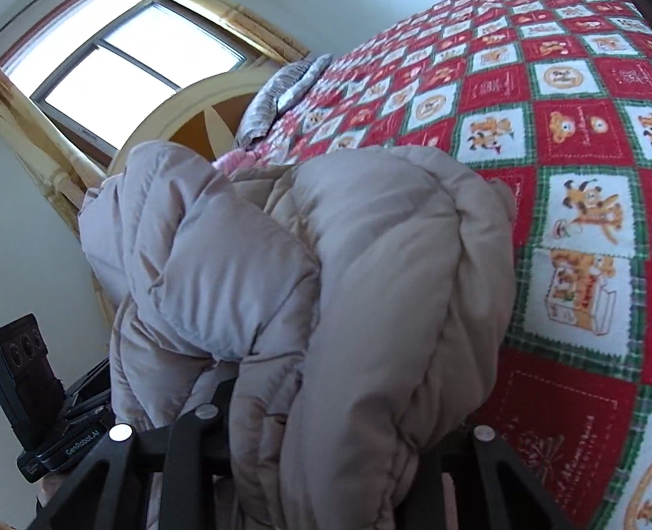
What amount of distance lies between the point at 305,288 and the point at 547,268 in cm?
14.5

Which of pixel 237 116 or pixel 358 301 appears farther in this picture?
pixel 237 116

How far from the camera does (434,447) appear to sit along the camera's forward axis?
0.203 feet

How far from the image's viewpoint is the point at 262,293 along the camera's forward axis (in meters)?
0.085

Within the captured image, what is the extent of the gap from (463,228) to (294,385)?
0.218 ft

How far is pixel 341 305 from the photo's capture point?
0.244 feet

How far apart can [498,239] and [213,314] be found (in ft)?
0.300

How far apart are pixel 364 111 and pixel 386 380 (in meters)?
0.518

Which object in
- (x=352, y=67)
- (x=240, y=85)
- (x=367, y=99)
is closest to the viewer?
(x=367, y=99)

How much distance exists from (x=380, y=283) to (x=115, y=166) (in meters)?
1.404

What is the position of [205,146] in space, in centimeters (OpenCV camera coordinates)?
(-57.8, -59.6, 126.1)

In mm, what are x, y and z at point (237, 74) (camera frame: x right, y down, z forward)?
(-461, -1073, 1314)

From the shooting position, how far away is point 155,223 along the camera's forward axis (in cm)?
9.2

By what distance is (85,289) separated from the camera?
0.979m

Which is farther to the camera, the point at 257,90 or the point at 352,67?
the point at 257,90

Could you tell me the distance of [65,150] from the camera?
2.659ft

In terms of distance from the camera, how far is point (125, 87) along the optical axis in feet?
3.604

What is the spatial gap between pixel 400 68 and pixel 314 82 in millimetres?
802

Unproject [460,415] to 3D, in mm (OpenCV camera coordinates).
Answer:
(37, 39, 64)

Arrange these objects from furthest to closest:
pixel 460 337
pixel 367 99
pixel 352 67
1. pixel 352 67
2. pixel 367 99
3. pixel 460 337

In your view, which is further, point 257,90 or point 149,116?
point 257,90

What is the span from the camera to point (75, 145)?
3.077 ft

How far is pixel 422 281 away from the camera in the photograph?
0.231ft
